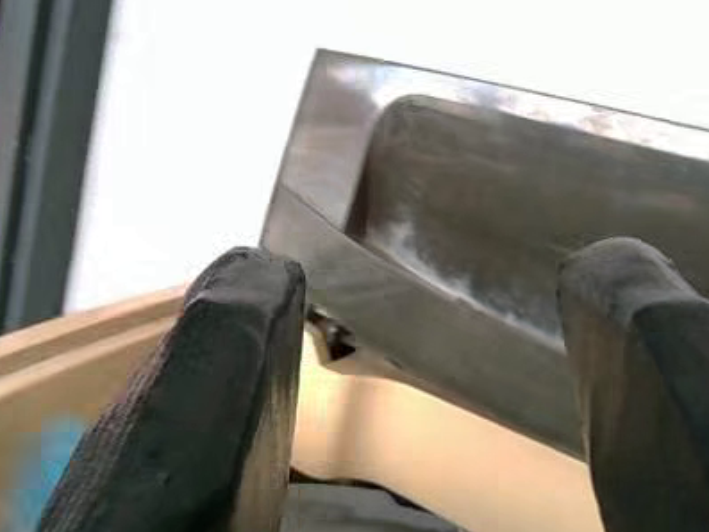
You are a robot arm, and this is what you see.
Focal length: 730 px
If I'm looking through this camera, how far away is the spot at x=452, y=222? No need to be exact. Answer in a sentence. That's 41 centimeters.
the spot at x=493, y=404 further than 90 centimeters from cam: No
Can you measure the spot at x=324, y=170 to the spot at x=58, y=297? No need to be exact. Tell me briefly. Just about 53 centimeters.
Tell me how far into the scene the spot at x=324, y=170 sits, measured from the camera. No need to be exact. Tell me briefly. Roughly 43 centimeters from the viewpoint.
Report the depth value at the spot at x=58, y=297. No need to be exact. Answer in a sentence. That's 85 centimeters.
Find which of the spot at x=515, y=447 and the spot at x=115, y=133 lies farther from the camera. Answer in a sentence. The spot at x=115, y=133 is further.
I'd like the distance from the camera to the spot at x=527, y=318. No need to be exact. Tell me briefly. About 38 centimeters.
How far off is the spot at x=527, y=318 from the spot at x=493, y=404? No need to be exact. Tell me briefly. Roughly 5 centimeters in a straight line.
